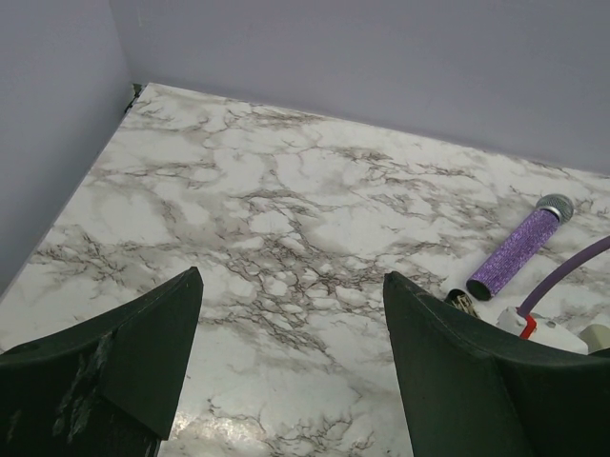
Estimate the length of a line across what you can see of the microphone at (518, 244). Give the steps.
True size ≈ 3.7 cm
Opposite edges: (510, 236), (530, 256)
Size in pixels = sqrt((530 - 510)^2 + (256 - 236)^2) = 28 px
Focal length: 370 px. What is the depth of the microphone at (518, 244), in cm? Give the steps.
Distance = focal length * true size / size in pixels = 370 * 3.7 / 28 = 48.9 cm
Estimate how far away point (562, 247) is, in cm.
56.1
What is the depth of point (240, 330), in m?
0.420
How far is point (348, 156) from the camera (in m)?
0.609
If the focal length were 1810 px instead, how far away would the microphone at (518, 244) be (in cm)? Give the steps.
Distance = focal length * true size / size in pixels = 1810 * 3.7 / 28 = 239.2 cm
